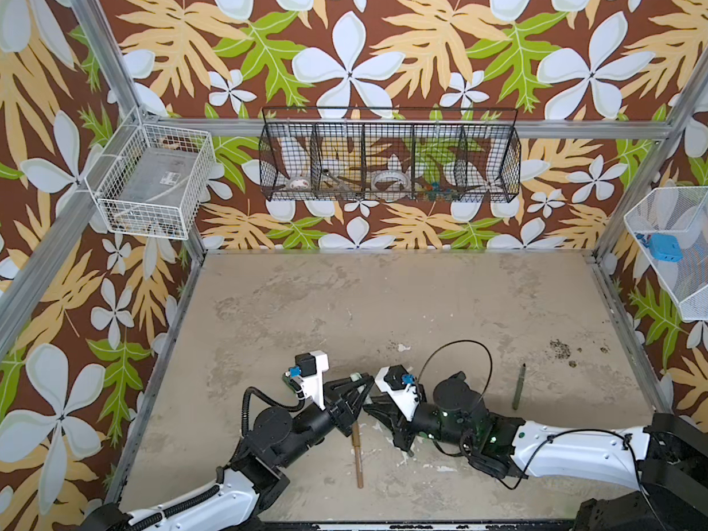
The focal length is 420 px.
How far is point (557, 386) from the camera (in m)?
0.963
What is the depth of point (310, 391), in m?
0.686
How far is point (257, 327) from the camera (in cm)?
106.6
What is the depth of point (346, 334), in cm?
105.9
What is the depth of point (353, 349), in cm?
102.9
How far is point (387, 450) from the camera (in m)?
0.872
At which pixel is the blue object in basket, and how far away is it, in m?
(664, 248), 0.867 m
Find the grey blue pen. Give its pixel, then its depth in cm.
(516, 398), 94.2 cm
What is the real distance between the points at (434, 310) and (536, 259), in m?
0.372
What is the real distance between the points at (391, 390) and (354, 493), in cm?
28.9
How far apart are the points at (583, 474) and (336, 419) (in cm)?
35.8
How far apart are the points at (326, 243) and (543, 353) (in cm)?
67.1
